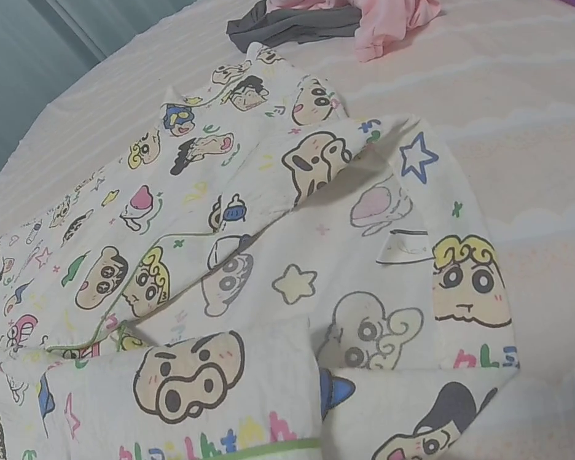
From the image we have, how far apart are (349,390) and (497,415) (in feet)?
0.20

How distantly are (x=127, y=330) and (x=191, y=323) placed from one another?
1.89 inches

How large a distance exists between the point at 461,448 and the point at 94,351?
216 mm

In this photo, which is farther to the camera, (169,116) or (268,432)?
(169,116)

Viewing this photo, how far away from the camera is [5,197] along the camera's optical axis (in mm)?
610

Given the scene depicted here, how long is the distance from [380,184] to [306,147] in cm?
4.7

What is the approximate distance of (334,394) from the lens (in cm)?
9.8

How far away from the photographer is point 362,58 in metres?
0.29

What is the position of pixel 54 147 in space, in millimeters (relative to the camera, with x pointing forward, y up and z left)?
(613, 217, 511)

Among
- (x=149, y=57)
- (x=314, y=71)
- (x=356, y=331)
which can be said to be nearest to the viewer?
(x=356, y=331)

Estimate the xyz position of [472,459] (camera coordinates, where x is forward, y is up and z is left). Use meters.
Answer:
(0.089, -0.077, -0.072)

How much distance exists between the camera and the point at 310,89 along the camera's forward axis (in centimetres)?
24.0

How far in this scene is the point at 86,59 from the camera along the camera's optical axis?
1.34 m

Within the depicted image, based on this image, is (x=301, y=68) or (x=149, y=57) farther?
(x=149, y=57)

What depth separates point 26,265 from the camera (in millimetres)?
317

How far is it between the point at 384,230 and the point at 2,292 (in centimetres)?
45.2

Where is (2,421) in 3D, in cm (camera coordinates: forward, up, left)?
(15.5, -13.9, 22.3)

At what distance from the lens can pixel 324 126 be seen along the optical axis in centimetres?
19.6

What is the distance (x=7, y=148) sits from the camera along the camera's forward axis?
5.002ft

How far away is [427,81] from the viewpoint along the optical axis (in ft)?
0.78

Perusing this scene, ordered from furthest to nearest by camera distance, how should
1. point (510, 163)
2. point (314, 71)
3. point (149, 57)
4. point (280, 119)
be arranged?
point (149, 57), point (314, 71), point (280, 119), point (510, 163)

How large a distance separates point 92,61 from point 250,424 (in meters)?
1.81

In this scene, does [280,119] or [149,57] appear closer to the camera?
[280,119]
